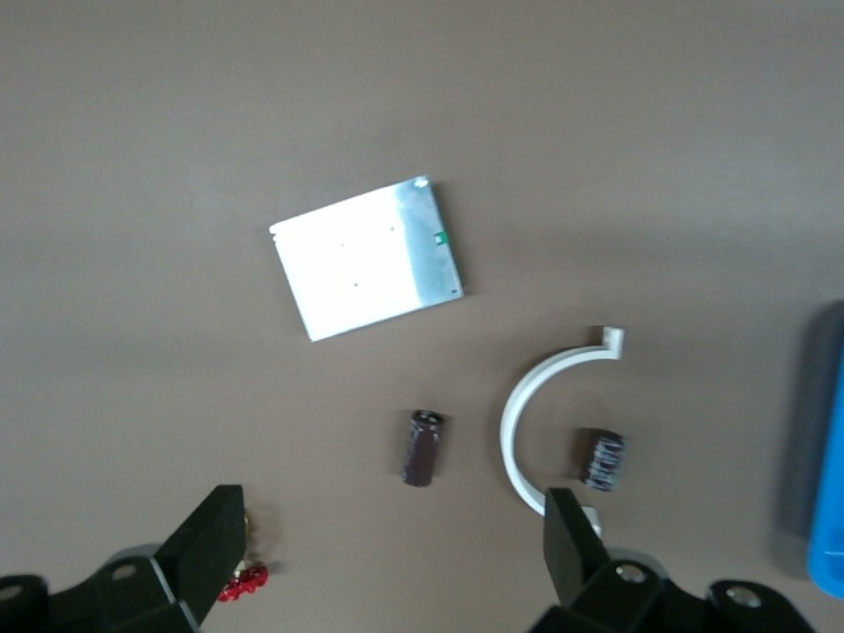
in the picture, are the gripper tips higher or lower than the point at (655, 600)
Higher.
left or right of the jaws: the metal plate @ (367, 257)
Left.
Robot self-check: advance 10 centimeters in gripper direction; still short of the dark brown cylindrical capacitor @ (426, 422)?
Yes.
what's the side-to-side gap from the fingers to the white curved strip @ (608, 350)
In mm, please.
Right 160 millimeters.
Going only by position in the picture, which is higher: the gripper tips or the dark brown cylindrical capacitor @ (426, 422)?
The dark brown cylindrical capacitor @ (426, 422).
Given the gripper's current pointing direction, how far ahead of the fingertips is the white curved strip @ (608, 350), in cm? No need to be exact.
26 centimeters.
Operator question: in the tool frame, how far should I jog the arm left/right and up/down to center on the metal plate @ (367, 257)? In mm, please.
Left 37 millimeters, up 92 millimeters.
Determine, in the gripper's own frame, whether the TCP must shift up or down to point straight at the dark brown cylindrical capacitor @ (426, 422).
Down.
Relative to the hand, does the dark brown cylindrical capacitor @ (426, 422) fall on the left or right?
Right.
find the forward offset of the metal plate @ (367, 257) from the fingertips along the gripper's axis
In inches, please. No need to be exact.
10 inches.
